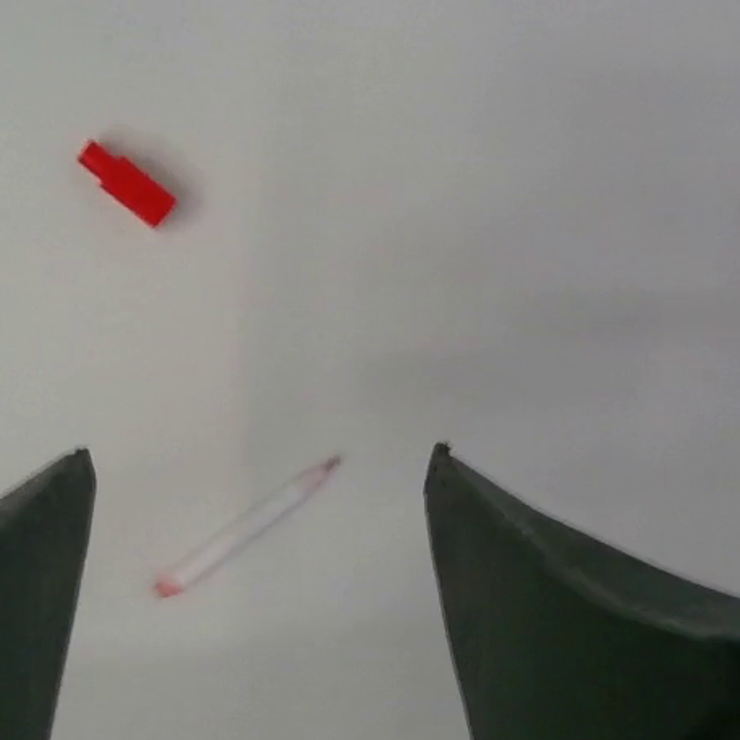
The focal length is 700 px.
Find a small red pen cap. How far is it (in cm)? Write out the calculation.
Position in the image: (127, 182)
Edge pixels: (85, 149), (166, 214)
Apparent size = sqrt((166 - 85)^2 + (214 - 149)^2) = 104 px
Actual size ≈ 3.3 cm
Distance = focal length * actual size / apparent size = 700 * 3.3 / 104 = 22.2 cm
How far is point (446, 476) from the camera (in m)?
0.14
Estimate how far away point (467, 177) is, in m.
0.27
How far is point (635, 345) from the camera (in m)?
0.31
